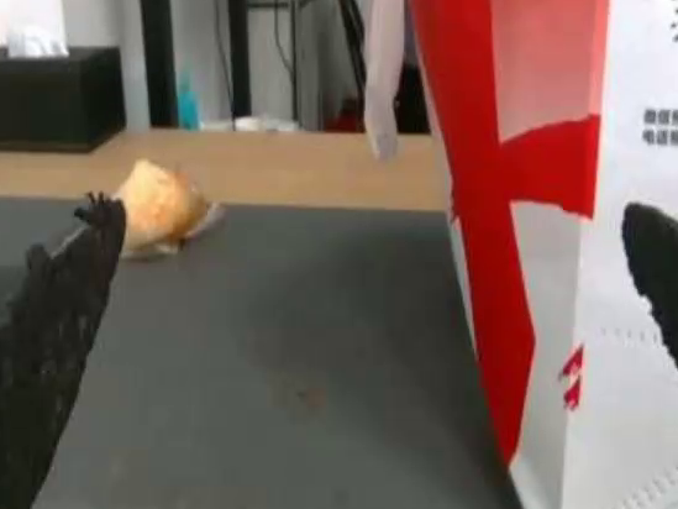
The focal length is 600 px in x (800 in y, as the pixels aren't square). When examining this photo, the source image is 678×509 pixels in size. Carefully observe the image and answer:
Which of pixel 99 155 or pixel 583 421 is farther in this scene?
pixel 99 155

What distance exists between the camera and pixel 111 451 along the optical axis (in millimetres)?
354

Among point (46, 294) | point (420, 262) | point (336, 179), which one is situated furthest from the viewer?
point (336, 179)

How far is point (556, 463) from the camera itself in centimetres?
27.5

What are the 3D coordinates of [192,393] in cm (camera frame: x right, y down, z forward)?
(-9.7, 6.8, 39.6)

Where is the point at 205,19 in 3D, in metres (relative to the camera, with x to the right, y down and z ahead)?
(-0.291, -0.386, 1.284)

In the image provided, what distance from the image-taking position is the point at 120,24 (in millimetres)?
1038

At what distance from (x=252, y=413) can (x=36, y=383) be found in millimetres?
298

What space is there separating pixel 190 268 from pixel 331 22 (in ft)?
7.894

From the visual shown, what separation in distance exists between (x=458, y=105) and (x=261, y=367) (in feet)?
0.660

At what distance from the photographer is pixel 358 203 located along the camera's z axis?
654 millimetres

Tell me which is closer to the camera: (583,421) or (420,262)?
(583,421)

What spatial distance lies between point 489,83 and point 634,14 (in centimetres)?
6.4

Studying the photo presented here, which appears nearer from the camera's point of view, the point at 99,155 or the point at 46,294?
the point at 46,294

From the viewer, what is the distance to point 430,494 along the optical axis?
0.327m

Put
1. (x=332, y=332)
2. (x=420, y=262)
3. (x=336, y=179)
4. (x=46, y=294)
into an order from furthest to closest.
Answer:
1. (x=336, y=179)
2. (x=420, y=262)
3. (x=332, y=332)
4. (x=46, y=294)

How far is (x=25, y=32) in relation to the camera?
0.834 meters

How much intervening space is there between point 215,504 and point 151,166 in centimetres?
30.6

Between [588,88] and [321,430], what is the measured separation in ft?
0.701

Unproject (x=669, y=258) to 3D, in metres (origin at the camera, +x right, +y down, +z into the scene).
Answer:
(0.060, 0.000, 0.109)

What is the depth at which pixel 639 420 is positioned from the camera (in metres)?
0.259

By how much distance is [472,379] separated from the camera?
15.87 inches

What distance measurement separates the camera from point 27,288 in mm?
88
